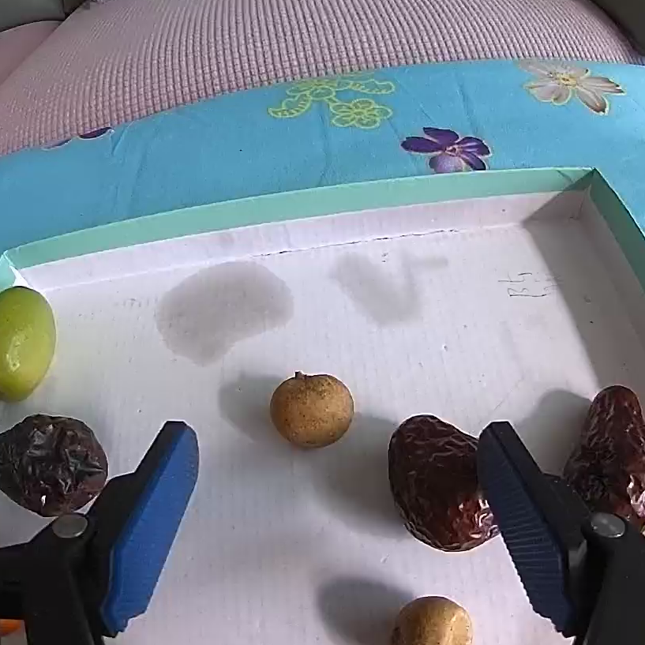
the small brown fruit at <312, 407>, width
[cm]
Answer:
~2.6 cm
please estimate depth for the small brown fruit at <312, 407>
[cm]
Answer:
~14.7 cm
